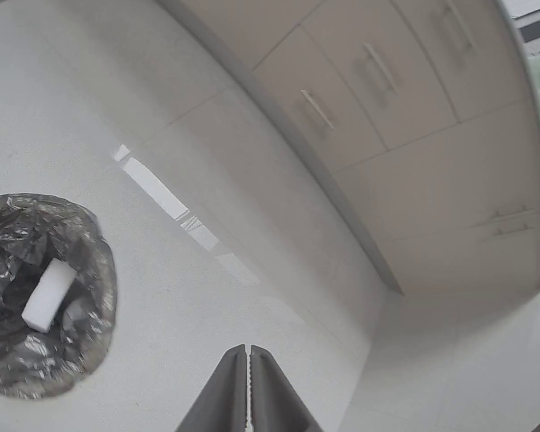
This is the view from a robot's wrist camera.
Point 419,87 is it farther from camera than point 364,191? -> No.
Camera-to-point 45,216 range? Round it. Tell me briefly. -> It's about 19 cm away.
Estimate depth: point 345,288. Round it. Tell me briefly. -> Somewhere near 95 cm.
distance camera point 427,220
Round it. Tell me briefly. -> 76 cm.
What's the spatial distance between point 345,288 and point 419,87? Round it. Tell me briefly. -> Looks like 78 cm.
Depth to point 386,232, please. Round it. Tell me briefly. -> Point 386,232 sits about 89 cm away.
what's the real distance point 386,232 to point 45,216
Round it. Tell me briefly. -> It's about 101 cm.
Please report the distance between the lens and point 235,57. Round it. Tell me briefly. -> 71 cm from the camera.
